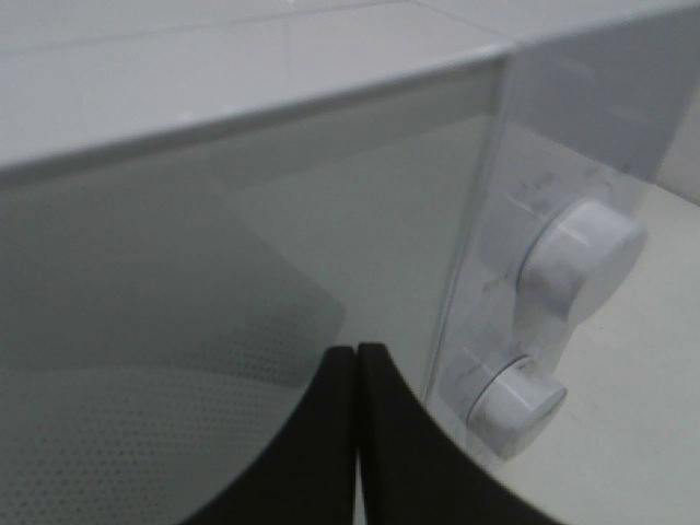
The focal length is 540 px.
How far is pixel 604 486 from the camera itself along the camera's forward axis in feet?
1.045

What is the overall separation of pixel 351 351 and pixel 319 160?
0.137 feet

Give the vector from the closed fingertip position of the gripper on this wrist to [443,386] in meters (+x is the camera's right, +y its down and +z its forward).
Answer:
(0.033, 0.019, 0.065)

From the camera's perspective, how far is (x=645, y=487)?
1.048ft

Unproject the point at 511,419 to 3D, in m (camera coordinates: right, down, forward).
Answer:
(0.061, 0.067, 0.201)

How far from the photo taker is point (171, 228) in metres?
0.084

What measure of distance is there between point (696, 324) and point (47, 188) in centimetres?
48.0

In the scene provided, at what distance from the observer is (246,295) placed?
101 millimetres

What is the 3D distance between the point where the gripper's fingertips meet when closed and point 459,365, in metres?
0.077

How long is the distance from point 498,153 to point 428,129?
0.029 m

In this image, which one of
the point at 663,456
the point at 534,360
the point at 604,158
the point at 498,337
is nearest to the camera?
the point at 604,158

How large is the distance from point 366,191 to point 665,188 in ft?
1.948

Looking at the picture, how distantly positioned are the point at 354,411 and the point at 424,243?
0.155 feet

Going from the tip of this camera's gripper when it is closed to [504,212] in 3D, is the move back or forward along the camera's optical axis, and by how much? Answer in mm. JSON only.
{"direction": "forward", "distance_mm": 27}

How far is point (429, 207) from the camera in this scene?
124mm

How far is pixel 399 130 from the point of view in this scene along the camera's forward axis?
10.5cm

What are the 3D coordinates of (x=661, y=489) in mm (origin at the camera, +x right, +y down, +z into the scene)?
(184, 147, 319)

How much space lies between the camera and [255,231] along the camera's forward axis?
3.73 inches

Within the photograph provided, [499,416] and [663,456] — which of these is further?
[663,456]

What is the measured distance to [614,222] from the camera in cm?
16.5

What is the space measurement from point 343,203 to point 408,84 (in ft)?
0.083

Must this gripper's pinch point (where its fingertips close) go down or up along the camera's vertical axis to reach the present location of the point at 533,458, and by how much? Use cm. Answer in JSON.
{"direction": "down", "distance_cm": 10.1}

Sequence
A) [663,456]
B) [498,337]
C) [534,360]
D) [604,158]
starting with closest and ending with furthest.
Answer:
1. [604,158]
2. [498,337]
3. [534,360]
4. [663,456]

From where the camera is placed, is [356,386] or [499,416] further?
[499,416]

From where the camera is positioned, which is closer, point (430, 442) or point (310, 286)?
point (430, 442)

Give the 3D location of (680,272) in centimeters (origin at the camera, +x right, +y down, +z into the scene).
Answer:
(29.1, 3.0, 47.7)

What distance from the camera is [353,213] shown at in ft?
0.355
